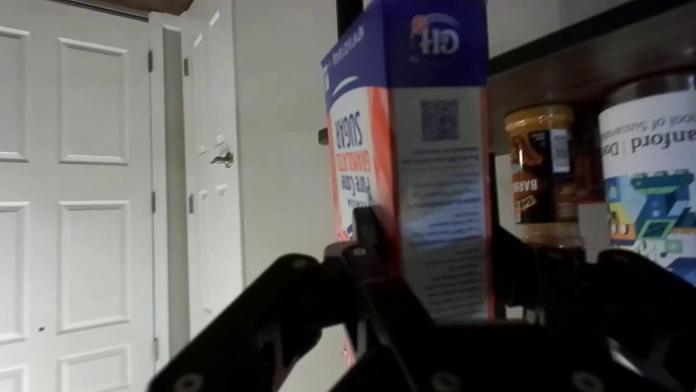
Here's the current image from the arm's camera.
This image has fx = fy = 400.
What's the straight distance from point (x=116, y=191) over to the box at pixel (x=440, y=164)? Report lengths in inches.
~90.3 in.
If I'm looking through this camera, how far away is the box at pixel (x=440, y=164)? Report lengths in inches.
~5.3 in.
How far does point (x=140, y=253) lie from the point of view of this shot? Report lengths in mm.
~2090 mm.
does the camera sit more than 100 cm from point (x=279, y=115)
Yes.
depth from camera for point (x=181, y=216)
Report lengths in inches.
~87.0 in.
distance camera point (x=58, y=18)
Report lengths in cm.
~201.9 cm.
